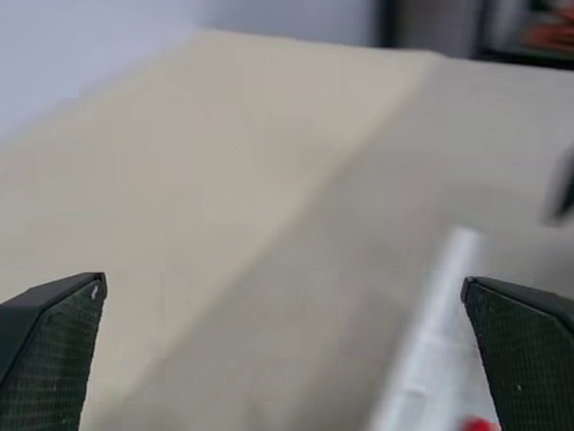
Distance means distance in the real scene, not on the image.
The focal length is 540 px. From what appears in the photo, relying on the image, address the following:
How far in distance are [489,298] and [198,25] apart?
0.787m

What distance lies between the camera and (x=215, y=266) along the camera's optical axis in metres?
0.399

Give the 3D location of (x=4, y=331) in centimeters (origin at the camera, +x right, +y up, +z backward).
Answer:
(-3.7, -1.5, -6.7)

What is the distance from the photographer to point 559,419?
0.075 metres

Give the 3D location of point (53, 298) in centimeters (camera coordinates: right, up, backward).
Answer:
(-3.5, -1.3, -7.8)

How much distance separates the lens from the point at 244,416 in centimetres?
28.8

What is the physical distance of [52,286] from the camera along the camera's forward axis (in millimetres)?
87

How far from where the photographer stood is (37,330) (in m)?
0.069

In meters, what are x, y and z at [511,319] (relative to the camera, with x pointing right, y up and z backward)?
(0.037, -0.017, -0.090)

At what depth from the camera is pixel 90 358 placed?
92 millimetres

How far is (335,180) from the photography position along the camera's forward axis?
485 mm

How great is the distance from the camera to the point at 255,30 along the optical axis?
89.3cm

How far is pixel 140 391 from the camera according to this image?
12.17 inches
